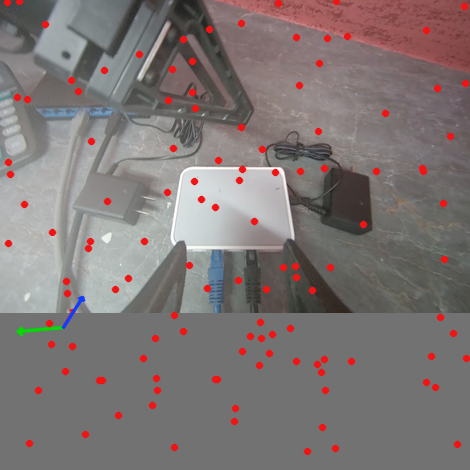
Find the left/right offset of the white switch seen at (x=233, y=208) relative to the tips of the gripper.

right 2 mm

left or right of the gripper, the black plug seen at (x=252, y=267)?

right

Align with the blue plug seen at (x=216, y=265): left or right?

left

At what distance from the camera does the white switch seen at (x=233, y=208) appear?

about 162 mm

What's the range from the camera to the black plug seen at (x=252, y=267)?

about 145 mm

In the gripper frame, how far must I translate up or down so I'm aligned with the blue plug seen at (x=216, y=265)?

down 59 mm

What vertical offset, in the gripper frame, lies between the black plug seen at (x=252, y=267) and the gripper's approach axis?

down 58 mm

